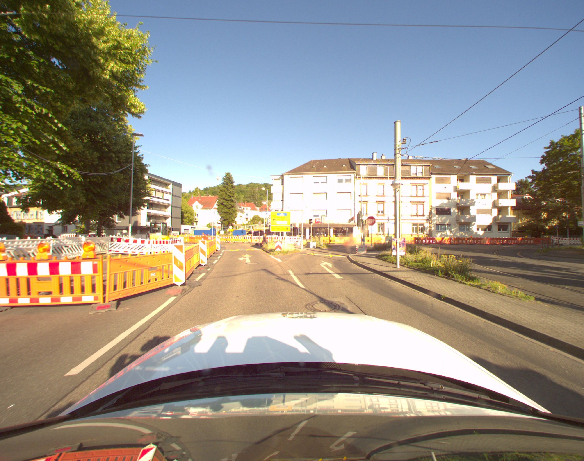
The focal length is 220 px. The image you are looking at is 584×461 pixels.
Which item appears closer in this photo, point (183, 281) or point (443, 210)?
point (183, 281)

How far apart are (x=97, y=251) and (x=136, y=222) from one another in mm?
39870

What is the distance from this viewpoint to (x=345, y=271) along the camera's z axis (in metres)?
9.26

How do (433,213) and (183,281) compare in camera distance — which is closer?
(183,281)

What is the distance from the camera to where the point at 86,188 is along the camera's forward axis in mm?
13818

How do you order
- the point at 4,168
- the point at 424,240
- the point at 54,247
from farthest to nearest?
the point at 424,240 > the point at 54,247 > the point at 4,168

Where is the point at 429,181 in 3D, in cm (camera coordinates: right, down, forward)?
(2312, -825, 3798)

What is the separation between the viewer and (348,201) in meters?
37.9

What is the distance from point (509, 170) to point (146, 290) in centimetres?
5398

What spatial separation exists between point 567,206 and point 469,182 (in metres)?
15.8

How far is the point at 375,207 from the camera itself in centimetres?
3781

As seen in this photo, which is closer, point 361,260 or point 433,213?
point 361,260

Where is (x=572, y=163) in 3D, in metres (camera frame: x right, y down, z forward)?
(28.92, -6.76, 22.88)

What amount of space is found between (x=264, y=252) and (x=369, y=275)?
37.3ft

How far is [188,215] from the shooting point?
71.7 m

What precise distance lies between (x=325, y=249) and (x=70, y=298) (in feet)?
60.1

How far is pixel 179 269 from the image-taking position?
6049 mm

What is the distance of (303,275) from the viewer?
8.25 m

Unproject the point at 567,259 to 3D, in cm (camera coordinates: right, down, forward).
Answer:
(1817, 202, 1460)

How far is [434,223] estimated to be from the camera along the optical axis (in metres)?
37.7

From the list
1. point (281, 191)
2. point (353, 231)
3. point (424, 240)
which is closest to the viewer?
point (424, 240)

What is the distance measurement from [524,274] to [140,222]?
55889 mm

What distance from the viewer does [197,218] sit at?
257 feet
